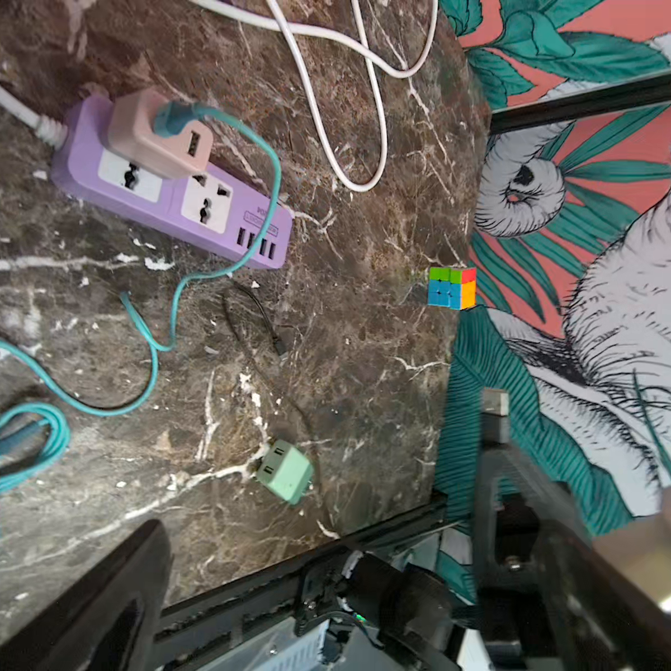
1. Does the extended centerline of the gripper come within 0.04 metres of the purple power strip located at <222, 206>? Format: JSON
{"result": false}
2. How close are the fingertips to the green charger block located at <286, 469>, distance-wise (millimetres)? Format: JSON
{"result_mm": 275}
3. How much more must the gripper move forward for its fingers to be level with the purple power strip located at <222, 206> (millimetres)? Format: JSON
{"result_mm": 215}
